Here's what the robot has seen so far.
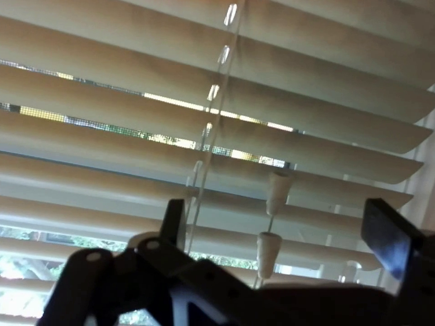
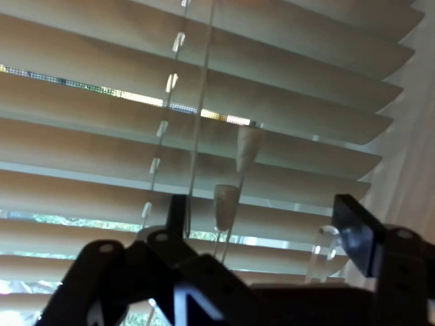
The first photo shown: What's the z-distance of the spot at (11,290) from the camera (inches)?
6.9 in
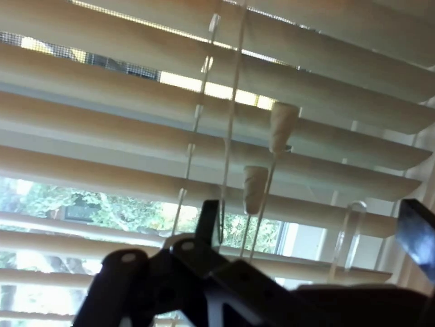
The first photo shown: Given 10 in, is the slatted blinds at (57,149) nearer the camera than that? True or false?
true
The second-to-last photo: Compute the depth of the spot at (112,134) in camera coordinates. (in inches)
5.9 in
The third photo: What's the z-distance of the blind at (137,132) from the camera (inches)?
6.5 in
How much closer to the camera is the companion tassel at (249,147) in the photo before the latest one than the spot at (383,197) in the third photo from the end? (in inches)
1.4 in
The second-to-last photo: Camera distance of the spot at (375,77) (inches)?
7.2 in
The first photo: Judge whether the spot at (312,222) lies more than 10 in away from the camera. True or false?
false
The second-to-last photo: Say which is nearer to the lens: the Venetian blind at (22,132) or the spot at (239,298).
the spot at (239,298)
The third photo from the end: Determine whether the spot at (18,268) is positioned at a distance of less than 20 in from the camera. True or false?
true
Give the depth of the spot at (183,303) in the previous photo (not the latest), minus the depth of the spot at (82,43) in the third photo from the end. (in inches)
-2.3 in
